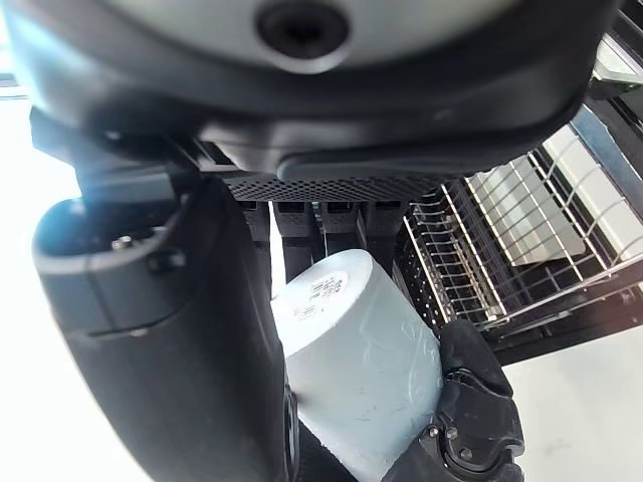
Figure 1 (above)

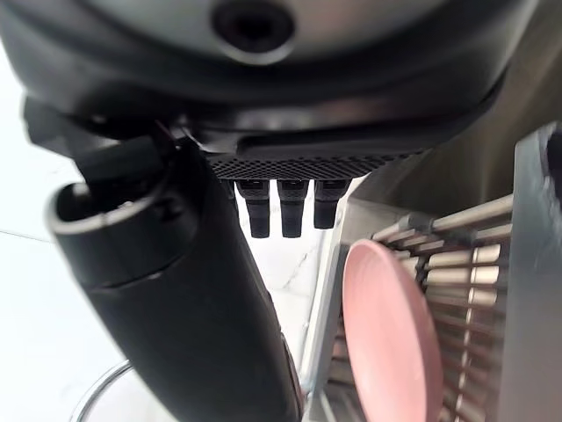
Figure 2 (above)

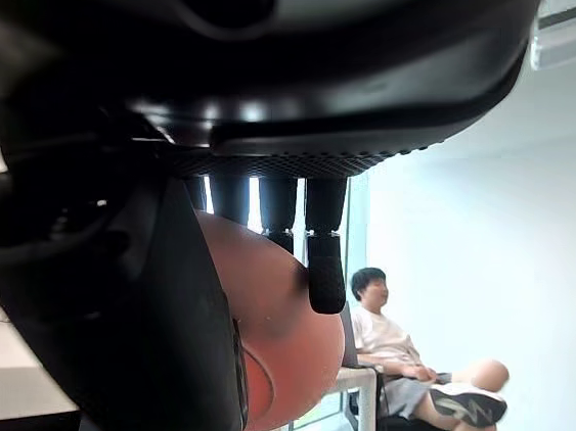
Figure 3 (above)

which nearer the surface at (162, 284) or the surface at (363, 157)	surface at (162, 284)
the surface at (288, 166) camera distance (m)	0.087
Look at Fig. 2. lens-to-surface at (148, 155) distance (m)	0.050
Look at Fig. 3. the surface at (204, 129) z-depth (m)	0.054
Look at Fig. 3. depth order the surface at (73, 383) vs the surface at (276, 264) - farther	surface at (276, 264)
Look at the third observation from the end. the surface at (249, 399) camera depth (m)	0.067
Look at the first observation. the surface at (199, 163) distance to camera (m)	0.059
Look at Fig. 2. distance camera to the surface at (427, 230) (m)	0.261
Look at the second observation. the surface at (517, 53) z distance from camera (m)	0.164
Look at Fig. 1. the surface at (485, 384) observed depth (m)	0.126
